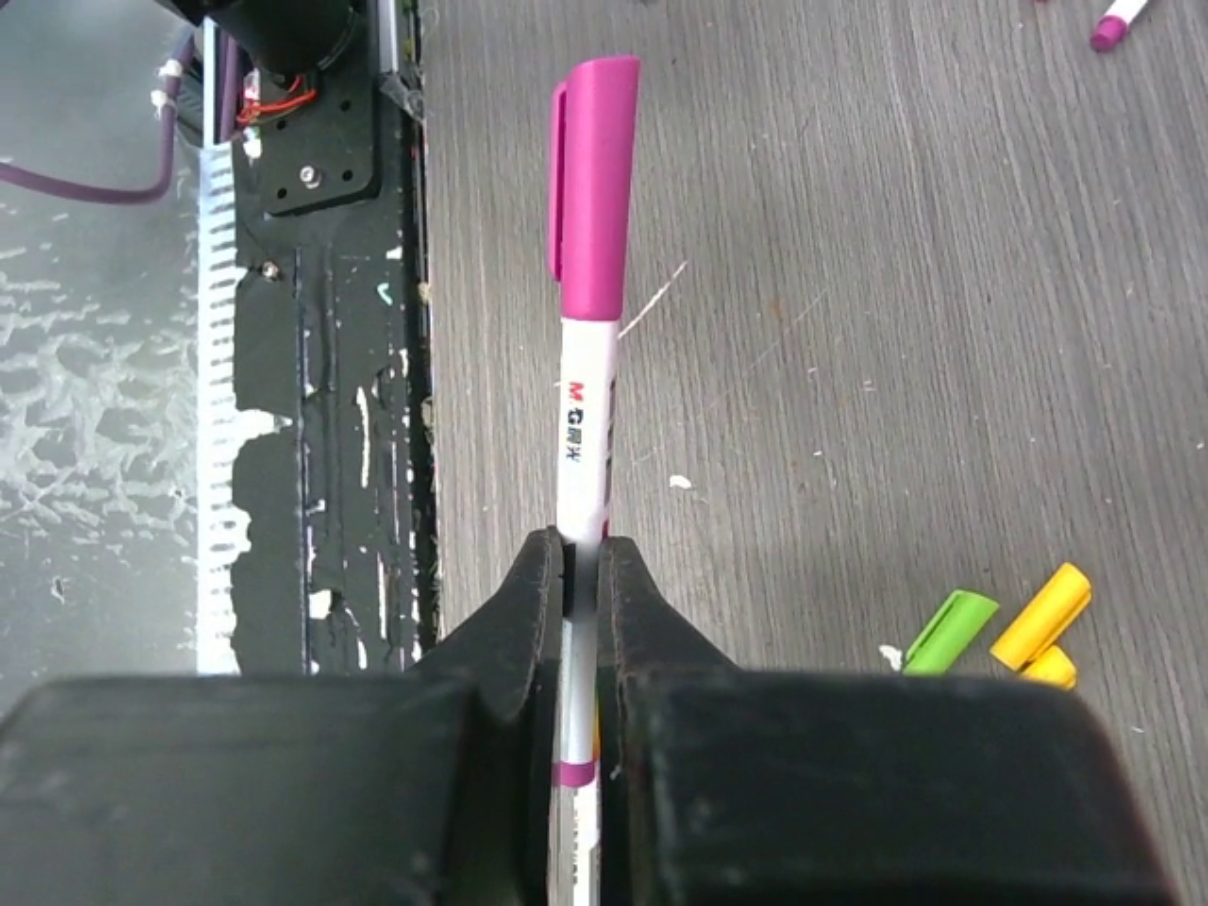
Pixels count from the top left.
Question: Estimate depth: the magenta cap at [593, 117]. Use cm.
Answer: In camera coordinates, the magenta cap at [593, 117] has a depth of 11.7 centimetres.

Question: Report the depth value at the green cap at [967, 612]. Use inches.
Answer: The camera is separated from the green cap at [967, 612] by 10.5 inches.

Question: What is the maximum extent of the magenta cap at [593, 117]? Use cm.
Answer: At full length, the magenta cap at [593, 117] measures close to 4.1 centimetres.

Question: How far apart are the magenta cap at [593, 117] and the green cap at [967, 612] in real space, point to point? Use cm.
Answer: The 3D distance between the magenta cap at [593, 117] and the green cap at [967, 612] comes to 23.0 centimetres.

